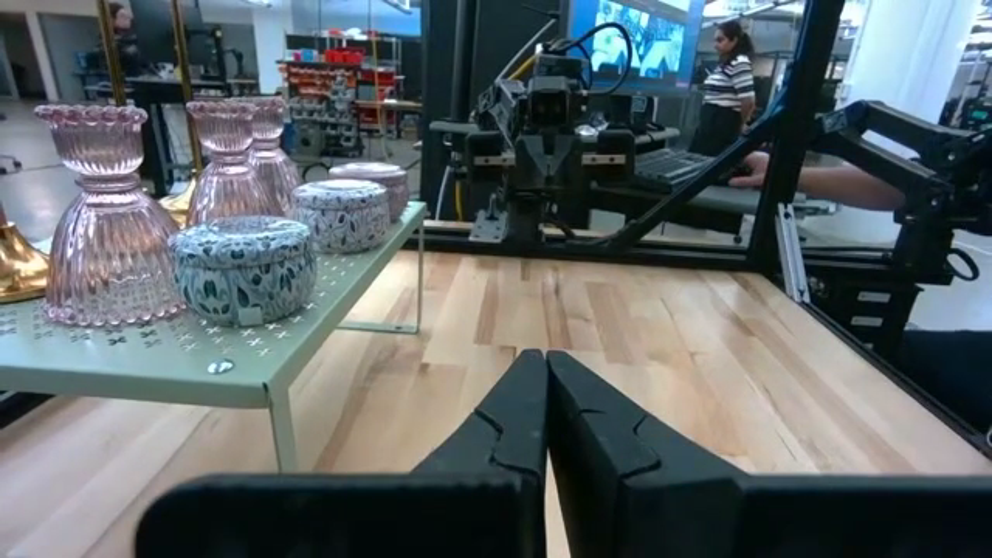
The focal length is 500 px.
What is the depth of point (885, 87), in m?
2.470
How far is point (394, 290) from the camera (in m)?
0.565
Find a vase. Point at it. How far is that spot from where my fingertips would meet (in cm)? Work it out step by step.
Where the fingertips would meet: at (547, 372), depth ≈ 11.0 cm
Vase: at (112, 289), depth ≈ 22.2 cm
Forward = object depth - fingertip depth = 22.2 - 11.0 = 11.2 cm
Right of the fingertips ≈ -18.4 cm
Down from the fingertips ≈ -1.7 cm
Distance = sqrt(forward^2 + right^2 + down^2) = sqrt(11.2^2 + (-18.4)^2 + (-1.7)^2) = 21.6 cm
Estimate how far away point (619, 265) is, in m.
0.670
